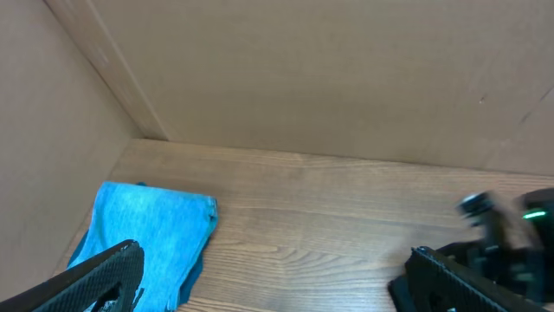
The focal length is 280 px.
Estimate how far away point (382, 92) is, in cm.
55.0
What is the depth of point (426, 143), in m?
0.648
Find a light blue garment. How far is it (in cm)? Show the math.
Position in the image: (164, 217)
Edge pixels: (92, 221), (194, 262)
Span in pixels = √((194 - 92)² + (262 - 221)²) = 110 px
Real span ≈ 21.8 cm
Depth = focal length · real span / span in pixels = 280 · 21.8 / 110 = 55.5 cm
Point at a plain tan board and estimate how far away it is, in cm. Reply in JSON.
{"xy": [67, 129], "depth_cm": 60.4}
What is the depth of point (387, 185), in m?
0.679
